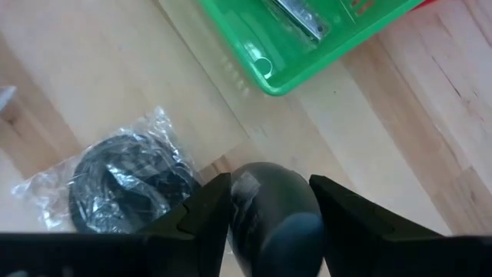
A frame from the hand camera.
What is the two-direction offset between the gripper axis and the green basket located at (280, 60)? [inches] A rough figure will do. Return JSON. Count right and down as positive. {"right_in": 1, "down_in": -2}
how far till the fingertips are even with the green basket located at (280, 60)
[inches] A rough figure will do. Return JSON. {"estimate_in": 3}
